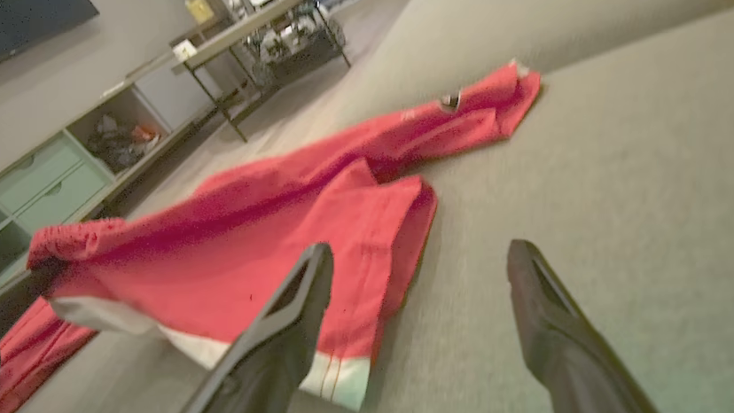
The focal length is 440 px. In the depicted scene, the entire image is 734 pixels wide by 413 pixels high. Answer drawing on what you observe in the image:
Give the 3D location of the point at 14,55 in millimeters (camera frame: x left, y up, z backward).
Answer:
(1741, 749, -2315)

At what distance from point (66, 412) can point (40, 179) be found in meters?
2.101

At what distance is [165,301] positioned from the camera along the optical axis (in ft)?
0.921

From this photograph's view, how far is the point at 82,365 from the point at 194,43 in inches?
118.20

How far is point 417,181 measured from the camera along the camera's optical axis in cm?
26.2

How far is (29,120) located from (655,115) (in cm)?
284.5

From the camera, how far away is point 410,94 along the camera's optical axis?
0.606m

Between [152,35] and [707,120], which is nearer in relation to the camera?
[707,120]

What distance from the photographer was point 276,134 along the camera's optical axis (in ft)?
6.968

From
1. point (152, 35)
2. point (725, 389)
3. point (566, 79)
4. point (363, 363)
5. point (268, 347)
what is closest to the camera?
point (268, 347)

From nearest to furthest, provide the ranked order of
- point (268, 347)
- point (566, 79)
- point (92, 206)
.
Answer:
point (268, 347)
point (566, 79)
point (92, 206)

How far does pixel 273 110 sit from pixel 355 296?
8.097 ft

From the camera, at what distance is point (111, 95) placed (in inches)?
94.79

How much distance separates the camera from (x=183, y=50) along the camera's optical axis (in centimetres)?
217.7

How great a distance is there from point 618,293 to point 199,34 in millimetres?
3216

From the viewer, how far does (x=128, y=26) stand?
2967 mm

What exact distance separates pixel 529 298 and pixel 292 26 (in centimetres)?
324.4

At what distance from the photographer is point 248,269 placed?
28.1cm

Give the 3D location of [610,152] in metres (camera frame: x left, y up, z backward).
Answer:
(-0.131, 0.029, -0.224)

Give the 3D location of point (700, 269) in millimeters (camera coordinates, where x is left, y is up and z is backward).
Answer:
(-125, -24, -151)

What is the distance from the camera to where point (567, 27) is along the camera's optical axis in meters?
0.501

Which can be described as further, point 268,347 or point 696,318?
point 696,318
